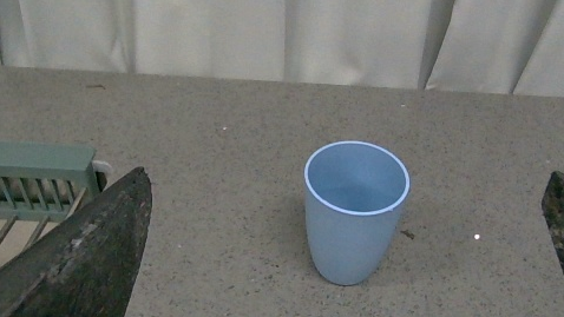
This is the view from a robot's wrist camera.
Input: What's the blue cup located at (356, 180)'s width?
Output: around 7.1 centimetres
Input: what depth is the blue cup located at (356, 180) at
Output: around 40.2 centimetres
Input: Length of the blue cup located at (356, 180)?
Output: around 11.5 centimetres
